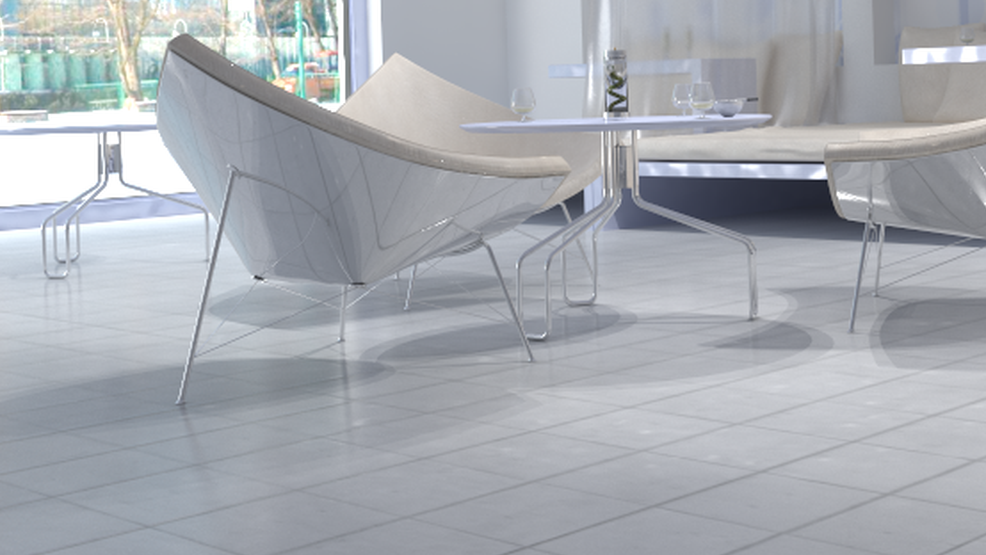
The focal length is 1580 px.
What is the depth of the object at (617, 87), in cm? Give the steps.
Edge pixels: (615, 48), (617, 117)
Actual size: about 18.4 cm
Size in pixels = sqrt((617 - 615)^2 + (117 - 48)^2) = 69 px
Distance = focal length * actual size / size in pixels = 1580 * 18.4 / 69 = 421.3 cm
